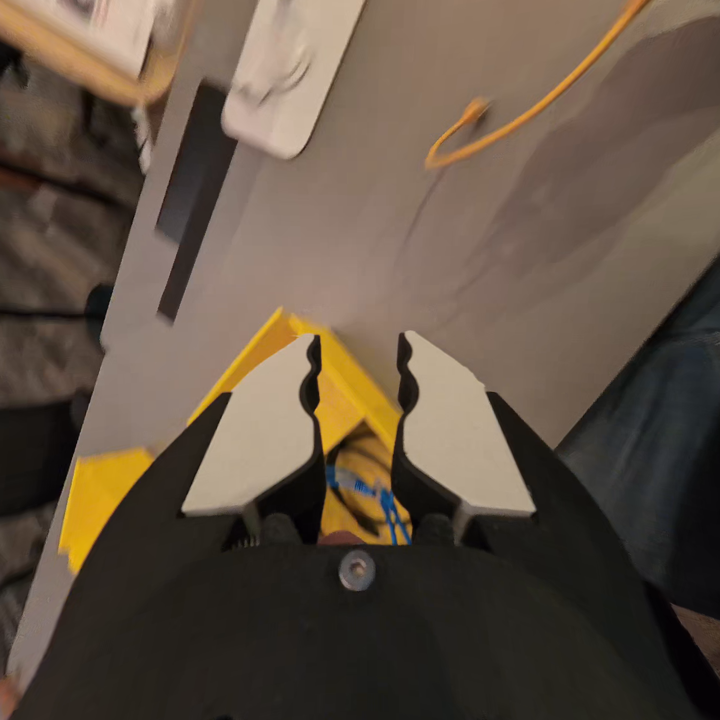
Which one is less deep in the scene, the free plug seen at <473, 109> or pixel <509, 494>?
pixel <509, 494>
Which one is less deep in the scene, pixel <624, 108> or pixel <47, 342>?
pixel <624, 108>
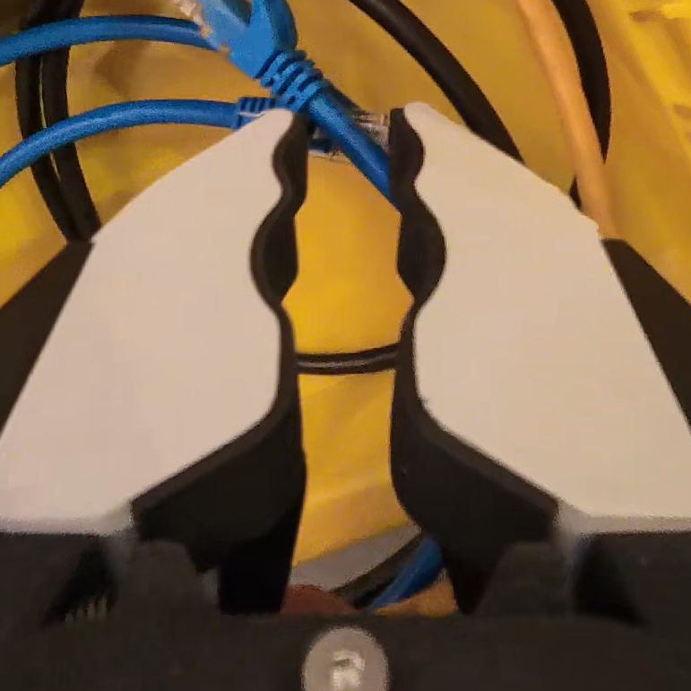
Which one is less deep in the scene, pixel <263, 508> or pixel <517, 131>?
pixel <263, 508>
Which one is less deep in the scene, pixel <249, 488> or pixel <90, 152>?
pixel <249, 488>
